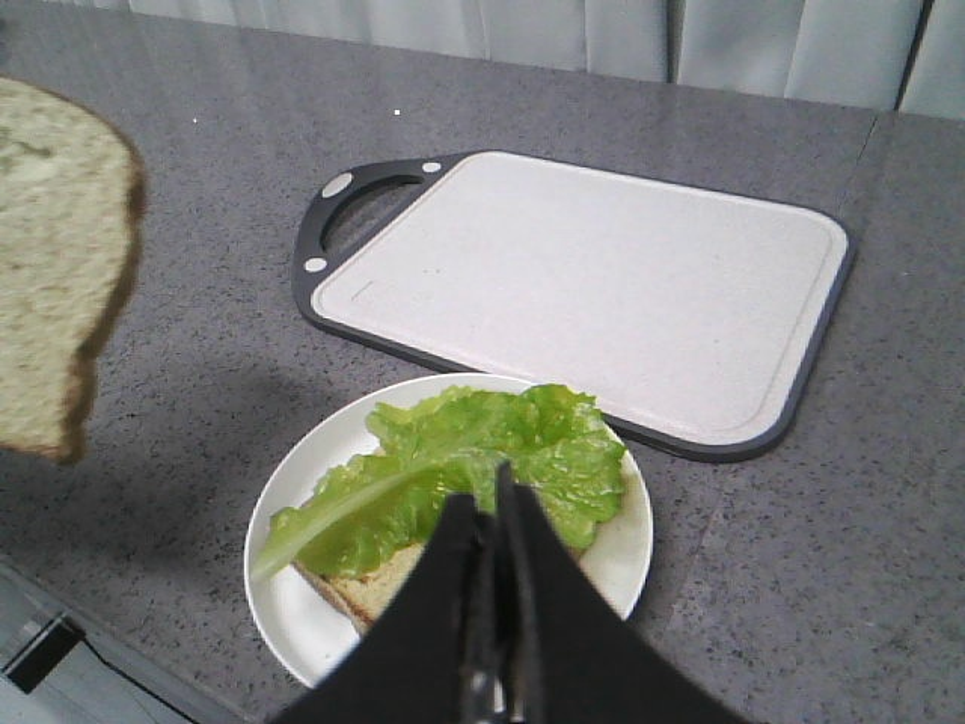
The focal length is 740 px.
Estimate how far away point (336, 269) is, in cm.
52.1
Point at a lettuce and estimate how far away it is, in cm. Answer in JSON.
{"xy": [373, 506], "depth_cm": 32.3}
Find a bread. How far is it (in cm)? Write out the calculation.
Location: (71, 180)
Endpoints: (71, 103), (71, 460)
Size in the image = 460 - 103 = 357 px
Real size ~ 13.9 cm
Distance = focal length * real size / size in the image = 740 * 13.9 / 357 = 28.8 cm
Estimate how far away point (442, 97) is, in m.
0.740
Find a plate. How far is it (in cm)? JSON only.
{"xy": [306, 634], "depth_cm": 32.0}
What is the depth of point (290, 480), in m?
0.369
